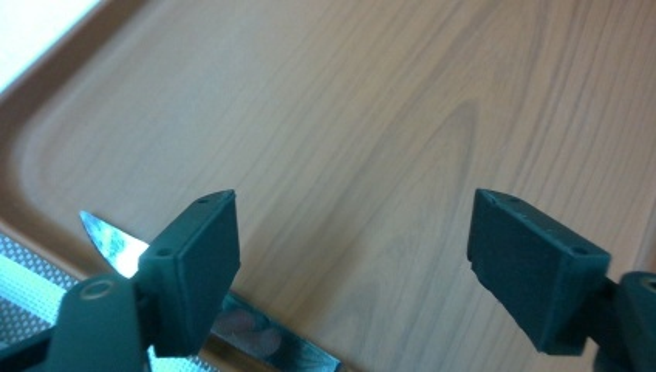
(1) Not the pixel distance, the real one: how far is the shiny knife blade seen at 112,237 from point 497,56? In centimetres, please.
Solution: About 20.2 centimetres apart.
(2) If I'm looking through this camera, how far away is the shiny knife blade seen at 112,237? In centimetres, please.
Solution: Around 12.8 centimetres.
(3) Tell me: point 497,56 or point 169,79, which is nearer the camera?
Solution: The closer one is point 169,79.
(4) Distance to point 594,234 exceeds distance to point 502,219 by how much? In centimetres, please.
Solution: That's about 7.9 centimetres.
(5) Need depth of point 174,304 from the camera. In centimetres, please.
Solution: Maybe 6.5 centimetres.
(6) How far is point 364,169 from me, looking through this camera? In centimetres, please.
Solution: That's 15.3 centimetres.
